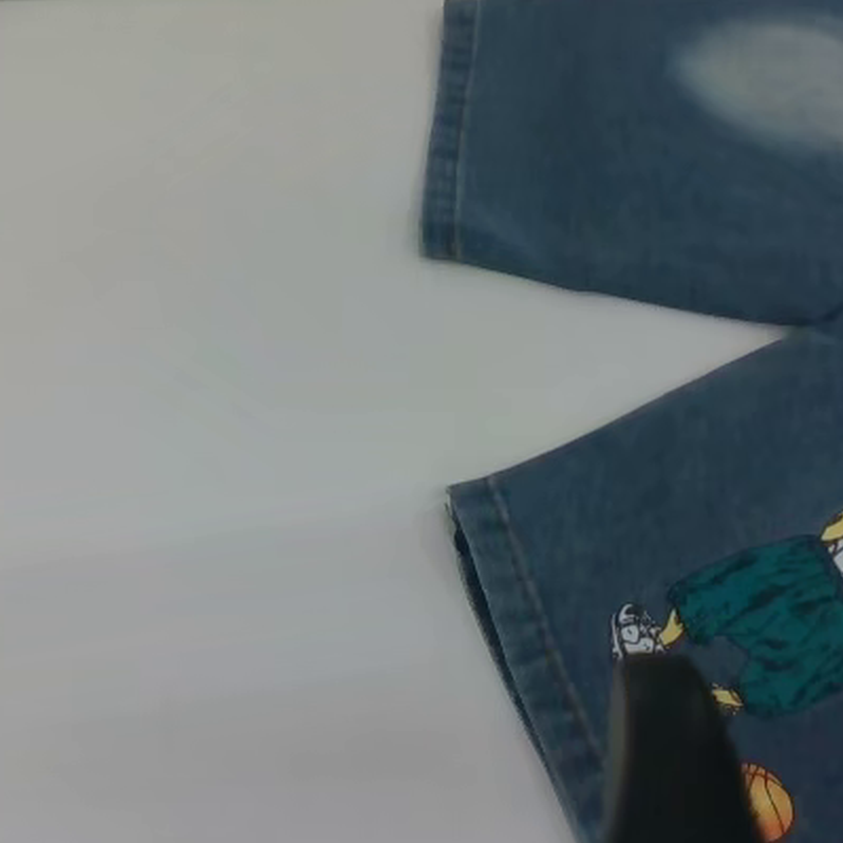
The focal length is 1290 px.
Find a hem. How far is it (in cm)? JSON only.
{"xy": [501, 588], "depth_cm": 49.1}
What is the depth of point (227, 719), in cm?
46.2
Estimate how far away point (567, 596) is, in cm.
48.7
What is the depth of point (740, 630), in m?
0.476
